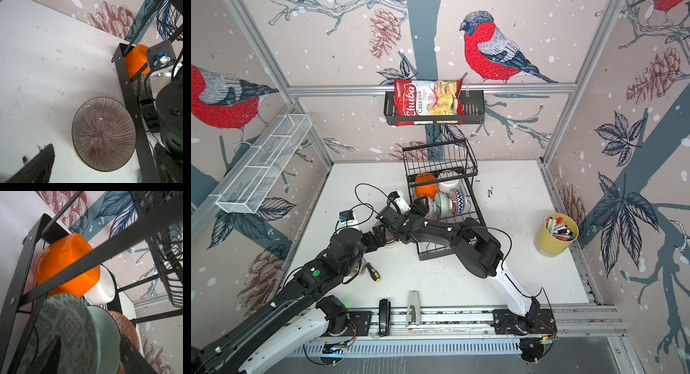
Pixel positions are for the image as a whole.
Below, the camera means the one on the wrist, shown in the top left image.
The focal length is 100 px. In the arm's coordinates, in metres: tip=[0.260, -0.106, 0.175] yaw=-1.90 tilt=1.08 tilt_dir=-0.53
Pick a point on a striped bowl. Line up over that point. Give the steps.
Striped bowl: pixel (103, 134)
Going straight down, the gripper lands at: (83, 153)
Gap right in the image: about 0.047 m
Gap up in the image: about 0.034 m
Image right, in the arm's axes = (cos(yaw), sin(yaw)) = (cos(-1.90), sin(-1.90)) = (-0.323, -0.946)
Image up, in the arm's axes = (-sin(yaw), cos(yaw)) = (0.946, -0.323)
Move = gap right * image right + gap up * image up = 0.047 * (-0.323, -0.946) + 0.034 * (0.946, -0.323) = (0.017, -0.055) m
Goal = tip + move = (0.260, -0.106) + (0.017, -0.055) = (0.277, -0.161) m
Length of the move = sqrt(0.017^2 + (-0.055)^2) = 0.058 m
Lined up to begin with (within 0.02 m)? 0.058 >= 0.02, so no
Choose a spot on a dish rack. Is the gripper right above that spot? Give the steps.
Dish rack: pixel (129, 96)
Going straight down, the gripper lands at: (83, 153)
Gap right in the image: about 0.125 m
Gap up in the image: about 0.133 m
Image right, in the arm's axes = (cos(yaw), sin(yaw)) = (cos(-1.90), sin(-1.90)) = (-0.323, -0.946)
Image up, in the arm's axes = (-sin(yaw), cos(yaw)) = (0.946, -0.323)
Move = gap right * image right + gap up * image up = 0.125 * (-0.323, -0.946) + 0.133 * (0.946, -0.323) = (0.085, -0.161) m
Goal = tip + move = (0.260, -0.106) + (0.085, -0.161) = (0.345, -0.267) m
Length of the move = sqrt(0.085^2 + (-0.161)^2) = 0.182 m
Lined up (within 0.02 m)? 0.182 >= 0.02, so no
